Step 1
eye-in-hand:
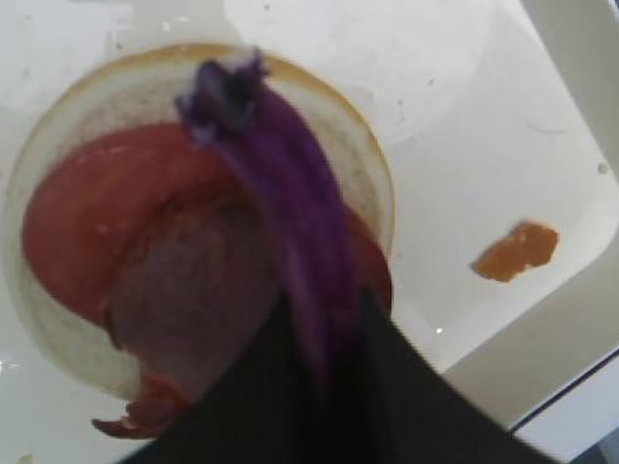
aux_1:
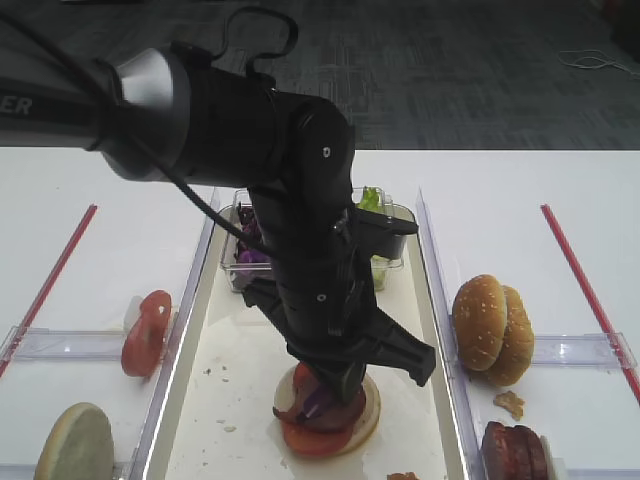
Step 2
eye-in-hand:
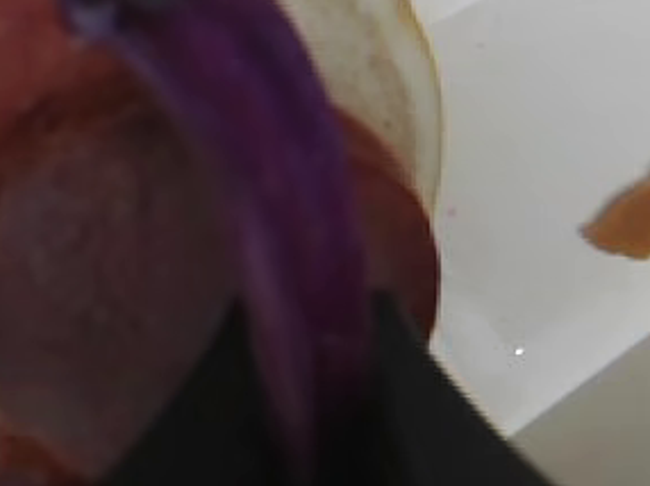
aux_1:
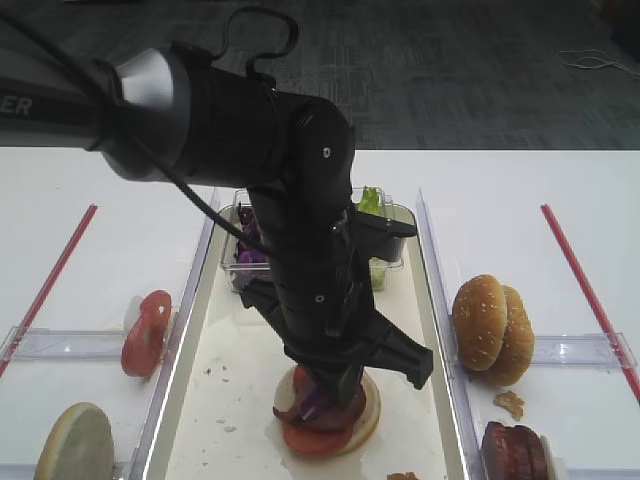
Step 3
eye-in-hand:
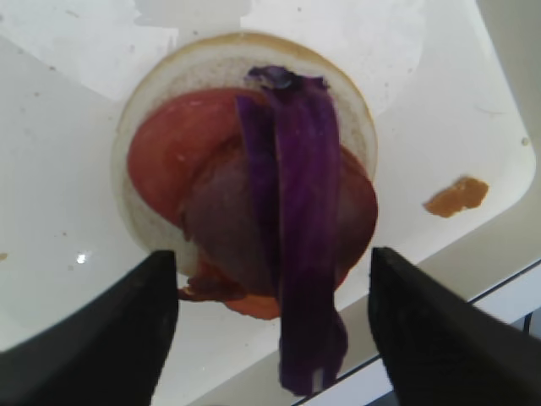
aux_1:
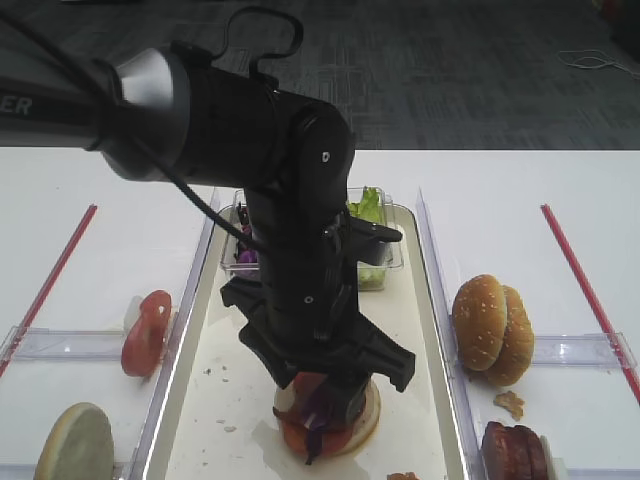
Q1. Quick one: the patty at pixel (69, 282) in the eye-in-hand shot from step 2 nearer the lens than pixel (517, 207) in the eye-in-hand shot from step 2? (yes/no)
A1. Yes

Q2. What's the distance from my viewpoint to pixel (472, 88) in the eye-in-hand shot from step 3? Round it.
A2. 16 centimetres

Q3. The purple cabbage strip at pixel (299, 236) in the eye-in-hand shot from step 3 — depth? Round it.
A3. 11 centimetres

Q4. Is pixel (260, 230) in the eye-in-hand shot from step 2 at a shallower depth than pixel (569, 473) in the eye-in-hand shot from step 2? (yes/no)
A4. Yes

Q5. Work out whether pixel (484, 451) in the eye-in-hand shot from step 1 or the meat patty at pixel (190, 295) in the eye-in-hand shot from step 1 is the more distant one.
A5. The meat patty at pixel (190, 295) in the eye-in-hand shot from step 1

